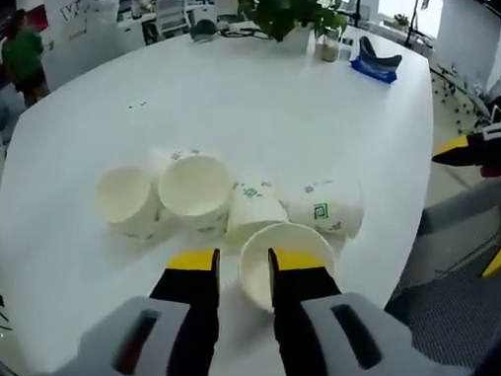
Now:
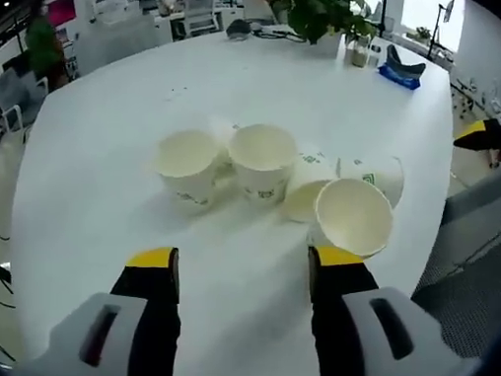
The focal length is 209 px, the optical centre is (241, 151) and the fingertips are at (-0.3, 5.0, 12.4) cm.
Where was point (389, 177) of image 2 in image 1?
[346, 205]
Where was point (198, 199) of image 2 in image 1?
[143, 235]
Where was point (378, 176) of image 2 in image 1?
[332, 205]
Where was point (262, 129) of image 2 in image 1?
[194, 164]
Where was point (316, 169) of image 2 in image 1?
[255, 205]
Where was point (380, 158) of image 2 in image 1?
[342, 176]
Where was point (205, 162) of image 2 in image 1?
[140, 203]
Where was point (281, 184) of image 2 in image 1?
[220, 220]
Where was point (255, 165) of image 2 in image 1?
[185, 209]
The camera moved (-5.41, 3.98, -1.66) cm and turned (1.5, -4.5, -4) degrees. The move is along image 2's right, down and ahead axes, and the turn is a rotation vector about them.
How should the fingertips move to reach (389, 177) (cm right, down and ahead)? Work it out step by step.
Match in image 1: (346, 205)
Lens distortion: large, but it has little effect on this depth
With the camera's turn undone = (346, 205) rotated by (-1.5, 4.5, 4) degrees = (364, 222)
Disparity in y = 222 − 177 = 45 px
Pixels from centre = 222 − 151 = 71 px
Depth = (focal length × move down − pixels from centre × move ahead) ÷ disparity = (209 × 3.98 − 71 × (-1.66)) ÷ 45 = (831.82 − (-117.86)) ÷ 45 = 949.68 ÷ 45 = 21.1 cm
Right of the camera ≈ 18.3 cm
Down from the camera ≈ 3.2 cm
Offset = (right, down, depth) − fingertips = (18.3, 3.2, 21.1) − (-0.3, 5.0, 12.4) = (18.6, -1.8, 8.7) cm
Between the fingers? no
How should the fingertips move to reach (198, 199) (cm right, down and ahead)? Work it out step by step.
Match in image 1: (143, 235)
Lens distortion: too large to triangulate
Depth ≈ 22.4 cm
Right of the camera ≈ -4.8 cm
Down from the camera ≈ 5.4 cm
Offset = (right, down, depth) − fingertips = (-4.8, 5.4, 22.4) − (-0.3, 5.0, 12.4) = (-4.5, 0.4, 10.0) cm
Between the fingers? no
